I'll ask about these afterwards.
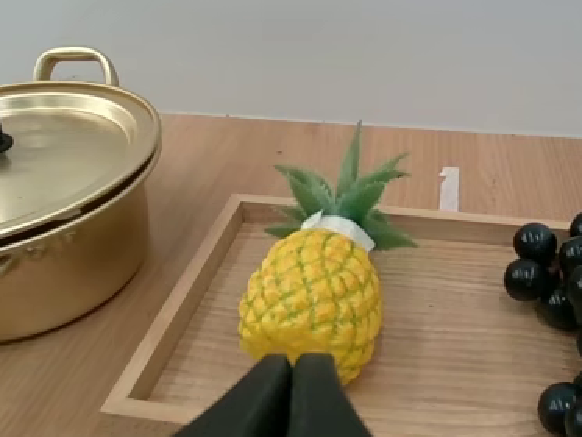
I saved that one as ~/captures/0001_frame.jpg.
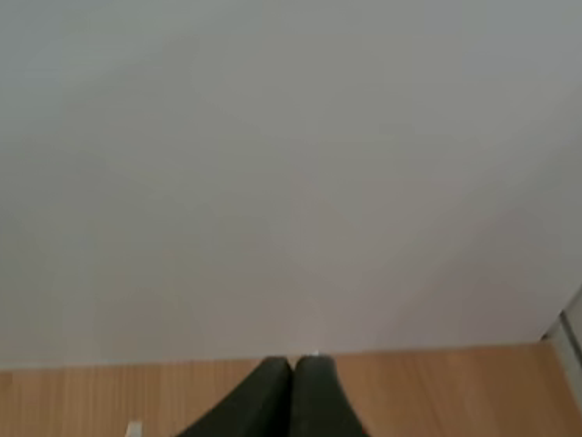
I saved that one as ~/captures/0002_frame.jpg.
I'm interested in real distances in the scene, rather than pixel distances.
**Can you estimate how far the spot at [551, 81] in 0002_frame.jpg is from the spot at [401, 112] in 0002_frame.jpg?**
The distance separating the spot at [401, 112] in 0002_frame.jpg and the spot at [551, 81] in 0002_frame.jpg is roughly 99 mm.

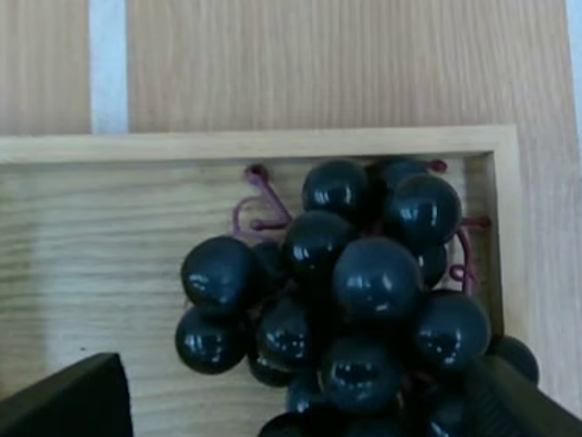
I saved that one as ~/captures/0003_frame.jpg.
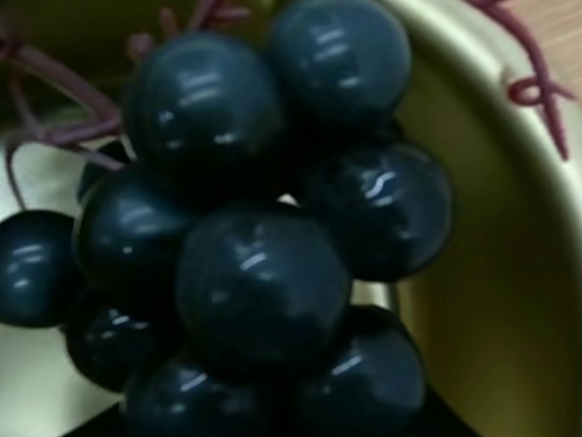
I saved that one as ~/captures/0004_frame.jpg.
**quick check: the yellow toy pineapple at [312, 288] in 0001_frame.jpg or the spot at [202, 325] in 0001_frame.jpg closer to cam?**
The nearer to the camera, of the yellow toy pineapple at [312, 288] in 0001_frame.jpg and the spot at [202, 325] in 0001_frame.jpg, is the yellow toy pineapple at [312, 288] in 0001_frame.jpg.

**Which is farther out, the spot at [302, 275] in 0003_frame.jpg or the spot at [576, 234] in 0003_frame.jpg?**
In terms of distance to the camera, between the spot at [302, 275] in 0003_frame.jpg and the spot at [576, 234] in 0003_frame.jpg the larger belongs to the spot at [576, 234] in 0003_frame.jpg.

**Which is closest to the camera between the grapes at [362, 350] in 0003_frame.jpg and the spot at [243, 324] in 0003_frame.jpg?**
In the comparison between the grapes at [362, 350] in 0003_frame.jpg and the spot at [243, 324] in 0003_frame.jpg, the closer to the camera is the grapes at [362, 350] in 0003_frame.jpg.

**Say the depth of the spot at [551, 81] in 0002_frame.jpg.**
The spot at [551, 81] in 0002_frame.jpg has a depth from the camera of 371 mm.

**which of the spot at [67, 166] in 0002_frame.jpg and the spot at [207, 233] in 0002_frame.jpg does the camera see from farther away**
Of the spot at [67, 166] in 0002_frame.jpg and the spot at [207, 233] in 0002_frame.jpg, the one with the larger depth is the spot at [207, 233] in 0002_frame.jpg.

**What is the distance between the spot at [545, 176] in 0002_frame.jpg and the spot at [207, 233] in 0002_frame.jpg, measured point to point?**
Straight-line distance, the spot at [545, 176] in 0002_frame.jpg to the spot at [207, 233] in 0002_frame.jpg: 256 mm.

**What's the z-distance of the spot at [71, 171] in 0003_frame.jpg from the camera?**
The spot at [71, 171] in 0003_frame.jpg is at a depth of 201 mm.

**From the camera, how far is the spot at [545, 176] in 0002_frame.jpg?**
The spot at [545, 176] in 0002_frame.jpg appears at a camera distance of 440 mm.

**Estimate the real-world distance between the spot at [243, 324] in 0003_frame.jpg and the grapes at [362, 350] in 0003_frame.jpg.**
In the real scene, the spot at [243, 324] in 0003_frame.jpg and the grapes at [362, 350] in 0003_frame.jpg are separated by 41 mm, point to point.

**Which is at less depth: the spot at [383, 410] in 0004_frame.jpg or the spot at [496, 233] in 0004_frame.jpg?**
In the depth comparison of the spot at [383, 410] in 0004_frame.jpg and the spot at [496, 233] in 0004_frame.jpg, the closer one is the spot at [383, 410] in 0004_frame.jpg.

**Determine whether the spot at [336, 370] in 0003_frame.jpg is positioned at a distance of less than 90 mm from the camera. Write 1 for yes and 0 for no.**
0

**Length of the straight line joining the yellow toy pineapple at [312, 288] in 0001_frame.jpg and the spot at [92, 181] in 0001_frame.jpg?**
distance from the yellow toy pineapple at [312, 288] in 0001_frame.jpg to the spot at [92, 181] in 0001_frame.jpg is roughly 129 mm

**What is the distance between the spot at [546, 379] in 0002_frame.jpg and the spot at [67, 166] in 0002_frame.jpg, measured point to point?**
The segment joining the spot at [546, 379] in 0002_frame.jpg and the spot at [67, 166] in 0002_frame.jpg has a length of 501 mm.

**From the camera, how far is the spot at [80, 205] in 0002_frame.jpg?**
The z-distance from the camera to the spot at [80, 205] in 0002_frame.jpg is 421 mm.

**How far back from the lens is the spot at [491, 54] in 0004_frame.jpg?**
Measured from the camera, the spot at [491, 54] in 0004_frame.jpg is 90 mm away.

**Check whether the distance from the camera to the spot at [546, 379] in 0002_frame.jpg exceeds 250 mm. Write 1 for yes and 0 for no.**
1

